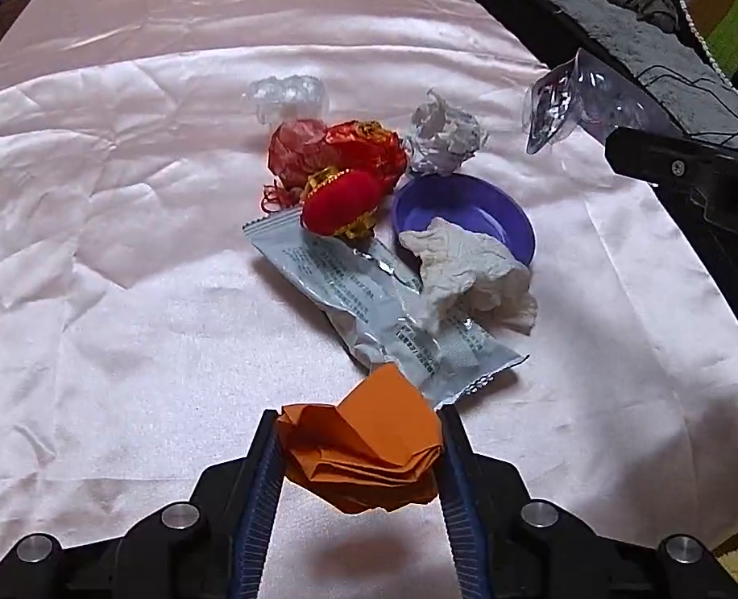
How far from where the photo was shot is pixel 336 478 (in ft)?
0.336

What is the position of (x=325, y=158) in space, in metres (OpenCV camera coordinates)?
(-0.020, -0.067, 0.230)

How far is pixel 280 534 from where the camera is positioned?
0.166 meters

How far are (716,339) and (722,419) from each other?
57 mm

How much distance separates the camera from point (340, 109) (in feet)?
1.046

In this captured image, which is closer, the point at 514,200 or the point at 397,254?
the point at 397,254

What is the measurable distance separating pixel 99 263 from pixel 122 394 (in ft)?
0.246

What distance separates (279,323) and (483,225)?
5.01 inches

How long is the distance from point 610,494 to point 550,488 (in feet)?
0.099

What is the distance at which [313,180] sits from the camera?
0.223 meters

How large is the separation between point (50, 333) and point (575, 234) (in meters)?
0.290

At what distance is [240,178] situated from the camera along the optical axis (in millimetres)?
269

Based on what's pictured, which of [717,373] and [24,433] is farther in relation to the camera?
[717,373]

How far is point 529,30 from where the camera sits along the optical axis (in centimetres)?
125.9

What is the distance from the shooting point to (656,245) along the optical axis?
0.287m

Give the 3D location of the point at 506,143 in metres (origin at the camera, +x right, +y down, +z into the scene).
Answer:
(0.095, -0.108, 0.323)

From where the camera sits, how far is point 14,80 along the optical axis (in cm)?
30.9

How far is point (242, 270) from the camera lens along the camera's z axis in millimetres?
233

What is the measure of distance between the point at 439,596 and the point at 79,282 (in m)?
0.213

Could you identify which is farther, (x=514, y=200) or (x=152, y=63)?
(x=152, y=63)

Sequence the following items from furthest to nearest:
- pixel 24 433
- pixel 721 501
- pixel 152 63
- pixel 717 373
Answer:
pixel 152 63
pixel 717 373
pixel 721 501
pixel 24 433

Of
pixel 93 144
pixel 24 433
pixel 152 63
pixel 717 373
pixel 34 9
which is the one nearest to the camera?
pixel 24 433

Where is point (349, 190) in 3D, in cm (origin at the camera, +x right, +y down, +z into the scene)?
(-0.8, -4.7, 21.1)
